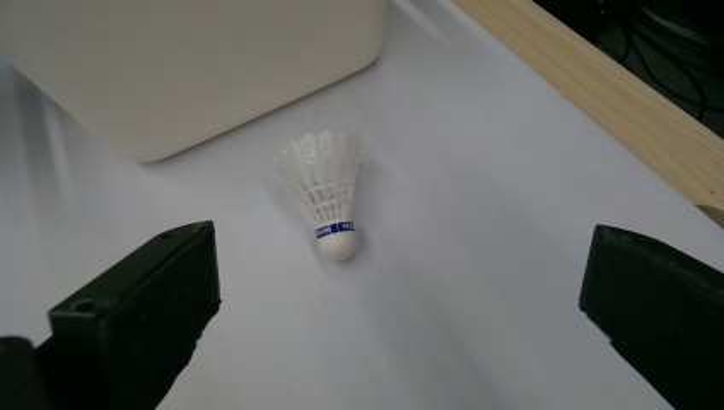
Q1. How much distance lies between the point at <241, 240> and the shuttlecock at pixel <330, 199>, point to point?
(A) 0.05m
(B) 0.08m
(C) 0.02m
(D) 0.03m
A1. B

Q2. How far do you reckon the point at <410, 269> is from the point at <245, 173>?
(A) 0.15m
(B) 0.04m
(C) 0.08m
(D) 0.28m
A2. A

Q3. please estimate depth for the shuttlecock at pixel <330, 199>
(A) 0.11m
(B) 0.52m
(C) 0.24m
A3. C

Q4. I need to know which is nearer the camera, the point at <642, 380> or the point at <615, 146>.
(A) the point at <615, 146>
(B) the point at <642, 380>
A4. B

